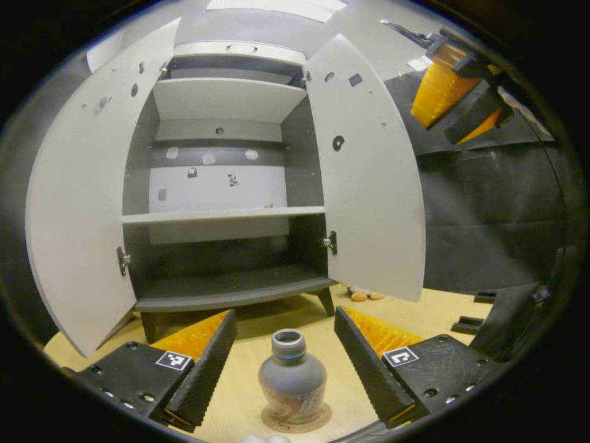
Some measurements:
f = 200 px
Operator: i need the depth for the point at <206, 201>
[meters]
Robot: 0.569 m
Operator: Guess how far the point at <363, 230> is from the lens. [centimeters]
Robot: 34.5 cm
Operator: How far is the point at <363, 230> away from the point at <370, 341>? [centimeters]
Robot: 27.8 cm
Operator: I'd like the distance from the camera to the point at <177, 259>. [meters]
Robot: 0.504 m
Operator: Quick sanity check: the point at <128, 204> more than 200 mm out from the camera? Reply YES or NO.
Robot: YES
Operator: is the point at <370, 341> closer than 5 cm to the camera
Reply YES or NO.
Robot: NO
